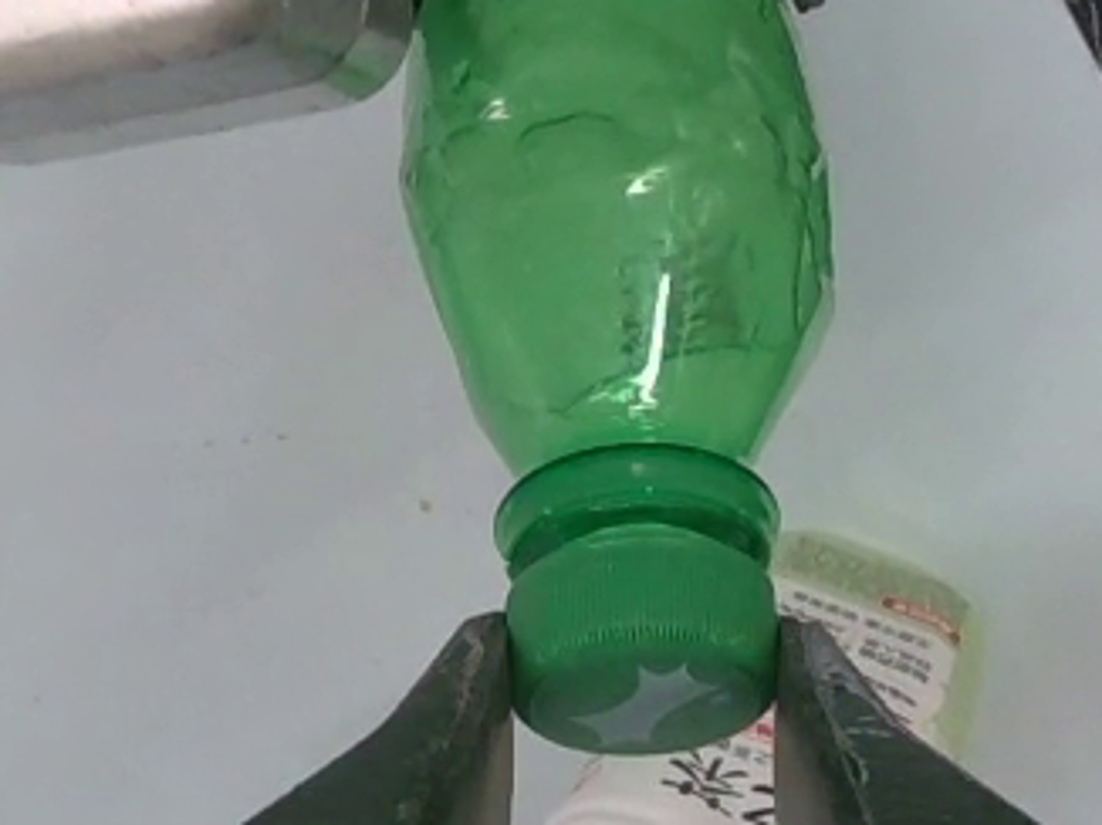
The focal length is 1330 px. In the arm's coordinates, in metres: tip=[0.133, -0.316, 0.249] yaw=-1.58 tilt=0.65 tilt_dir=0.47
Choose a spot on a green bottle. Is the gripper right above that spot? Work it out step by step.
Green bottle: pixel (613, 180)
Spot straight below the gripper: (952, 285)
Error right in the image ≈ -0.013 m
Error up in the image ≈ 0.048 m
Image right, in the arm's axes = (cos(yaw), sin(yaw)) = (cos(-1.58), sin(-1.58)) = (-0.009, -1.000)
Image up, in the arm's axes = (-sin(yaw), cos(yaw)) = (1.000, -0.009)
Move = error right × image right + error up × image up = -0.013 × (-0.009, -1.000) + 0.048 × (1.000, -0.009) = (0.048, 0.013) m
Target = tip + move = (0.133, -0.316) + (0.048, 0.013) = (0.181, -0.303) m
Distance to move = √(0.048² + 0.013²) = 0.050 m
Lined up (within 0.02 m)? 0.050 ≥ 0.02, so no
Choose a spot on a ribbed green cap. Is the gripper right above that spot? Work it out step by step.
Ribbed green cap: pixel (643, 623)
Spot straight below the gripper: (952, 285)
Error right in the image ≈ 0.005 m (as if seen from straight overhead; perspective puts the point's pixel left of the landing spot)
Error up in the image ≈ 0.008 m (as if seen from straight overhead; perspective puts the point's pixel below the landing spot)
Image right, in the arm's axes = (cos(yaw), sin(yaw)) = (cos(-1.58), sin(-1.58)) = (-0.009, -1.000)
Image up, in the arm's axes = (-sin(yaw), cos(yaw)) = (1.000, -0.009)
Move = error right × image right + error up × image up = 0.005 × (-0.009, -1.000) + 0.008 × (1.000, -0.009) = (0.008, -0.005) m
Target = tip + move = (0.133, -0.316) + (0.008, -0.005) = (0.141, -0.321) m
Distance to move = √(0.008² + (-0.005)²) = 0.009 m
Lined up (within 0.02 m)? 0.009 < 0.02, so yes
